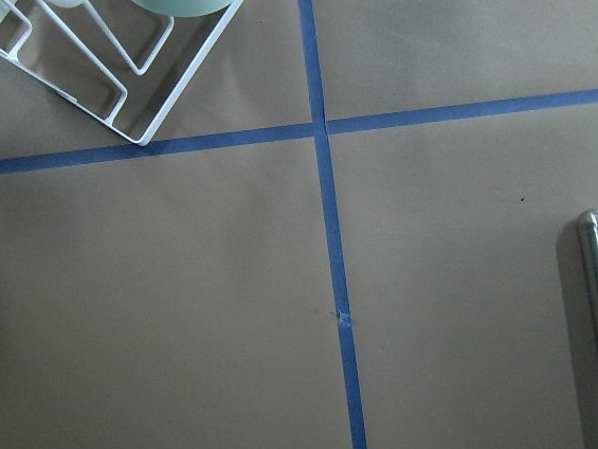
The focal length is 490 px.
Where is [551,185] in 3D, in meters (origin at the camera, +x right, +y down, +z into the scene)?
(0.180, -0.028, 0.354)

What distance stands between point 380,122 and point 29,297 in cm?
27.2

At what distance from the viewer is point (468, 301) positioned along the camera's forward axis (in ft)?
1.150

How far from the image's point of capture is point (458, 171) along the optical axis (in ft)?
1.149

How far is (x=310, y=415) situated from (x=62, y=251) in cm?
20.6

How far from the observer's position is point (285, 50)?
0.344 m

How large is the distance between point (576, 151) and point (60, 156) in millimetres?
362

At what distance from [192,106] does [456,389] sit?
0.272 metres

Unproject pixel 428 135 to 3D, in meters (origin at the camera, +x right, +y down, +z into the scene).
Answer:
(0.091, -0.063, 0.349)

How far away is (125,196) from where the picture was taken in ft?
1.109

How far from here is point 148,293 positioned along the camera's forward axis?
0.339 metres

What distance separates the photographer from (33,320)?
334 millimetres

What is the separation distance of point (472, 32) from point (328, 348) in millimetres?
246

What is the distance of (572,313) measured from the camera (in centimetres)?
35.4

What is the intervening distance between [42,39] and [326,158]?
211 mm

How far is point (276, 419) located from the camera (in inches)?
13.52

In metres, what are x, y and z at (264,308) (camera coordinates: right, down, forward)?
(-0.024, 0.059, 0.343)

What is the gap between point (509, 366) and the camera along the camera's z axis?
1.155 feet
